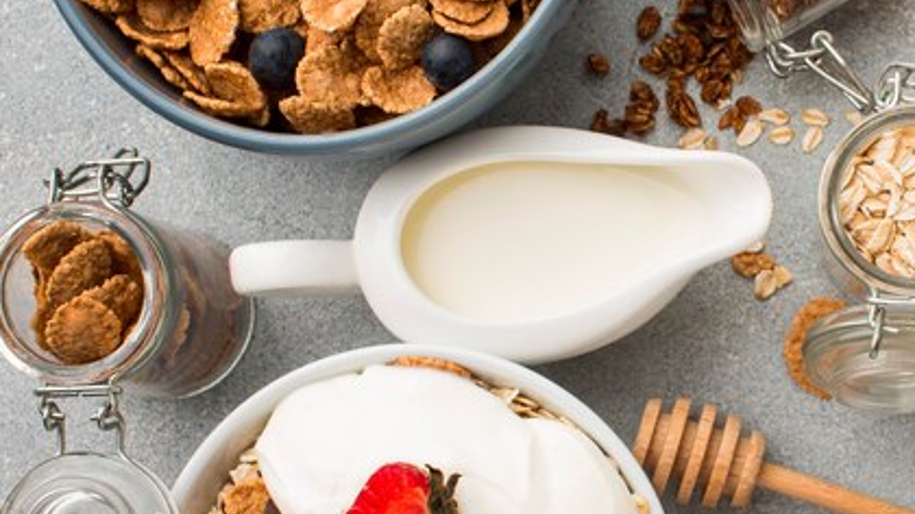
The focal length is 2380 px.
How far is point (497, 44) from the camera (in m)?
0.711
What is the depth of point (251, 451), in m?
0.712
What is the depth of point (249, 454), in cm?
71.0
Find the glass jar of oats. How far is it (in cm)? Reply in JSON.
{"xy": [909, 249], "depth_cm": 73.3}
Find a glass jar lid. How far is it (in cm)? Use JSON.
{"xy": [894, 356], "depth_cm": 73.6}
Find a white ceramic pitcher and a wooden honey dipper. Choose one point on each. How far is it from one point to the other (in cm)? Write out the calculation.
White ceramic pitcher: at (515, 336), depth ~ 73.1 cm
Wooden honey dipper: at (748, 473), depth ~ 75.8 cm
Difference across the image ~ 8.5 cm
Depth difference = 75.8 - 73.1 = 2.7 cm
Straight-line distance = sqrt(difference across the image**2 + depth difference**2) = sqrt(8.5**2 + 2.7**2) = 8.9 cm
